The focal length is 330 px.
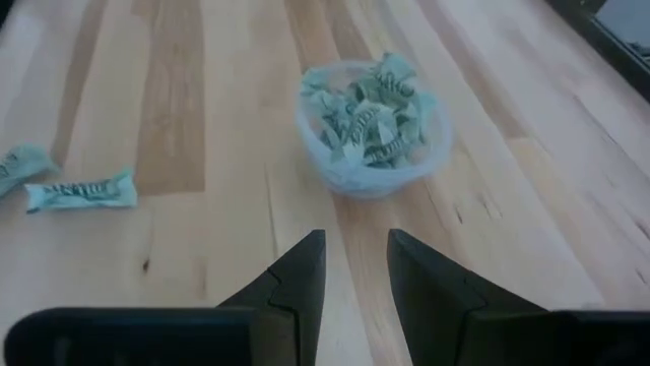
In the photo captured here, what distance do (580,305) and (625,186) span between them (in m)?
0.15

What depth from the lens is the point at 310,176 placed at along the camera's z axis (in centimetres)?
24.7

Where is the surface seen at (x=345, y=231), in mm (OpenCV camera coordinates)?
(13, 31, 227)

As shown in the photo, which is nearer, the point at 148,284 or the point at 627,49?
the point at 148,284

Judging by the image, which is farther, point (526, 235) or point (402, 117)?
point (526, 235)

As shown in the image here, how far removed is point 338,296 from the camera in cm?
20.2

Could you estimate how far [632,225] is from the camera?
0.27m

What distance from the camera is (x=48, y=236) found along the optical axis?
0.19m

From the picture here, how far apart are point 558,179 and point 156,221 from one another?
324 mm

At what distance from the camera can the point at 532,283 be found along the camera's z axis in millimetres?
228

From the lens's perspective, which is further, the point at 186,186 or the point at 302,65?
the point at 302,65

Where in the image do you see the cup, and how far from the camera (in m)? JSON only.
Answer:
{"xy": [371, 128], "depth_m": 0.198}

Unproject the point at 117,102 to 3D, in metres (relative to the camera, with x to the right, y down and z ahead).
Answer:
(-0.164, -0.065, 0.257)

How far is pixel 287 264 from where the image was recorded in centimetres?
7.8

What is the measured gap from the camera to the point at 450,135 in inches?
8.54

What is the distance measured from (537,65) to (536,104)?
77 millimetres

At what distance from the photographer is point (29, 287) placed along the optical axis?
0.18 meters

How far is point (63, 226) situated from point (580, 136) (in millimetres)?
439
